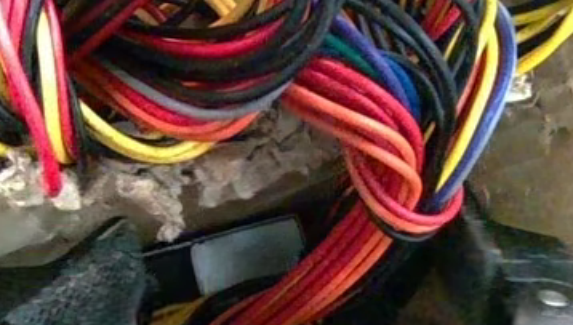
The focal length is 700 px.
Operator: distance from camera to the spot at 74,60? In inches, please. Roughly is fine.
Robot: 4
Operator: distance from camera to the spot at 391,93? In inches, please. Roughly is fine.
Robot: 4
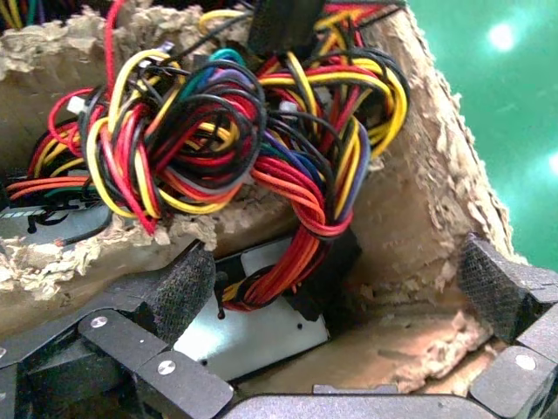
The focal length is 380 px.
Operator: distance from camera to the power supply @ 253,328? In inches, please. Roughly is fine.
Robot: 8
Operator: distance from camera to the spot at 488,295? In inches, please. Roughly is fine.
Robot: 5
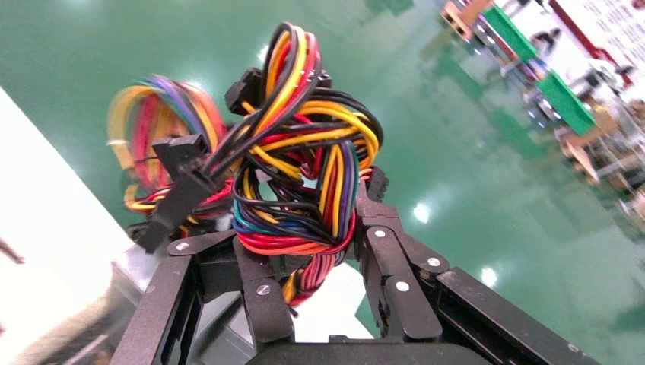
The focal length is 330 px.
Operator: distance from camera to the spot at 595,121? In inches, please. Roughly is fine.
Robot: 158
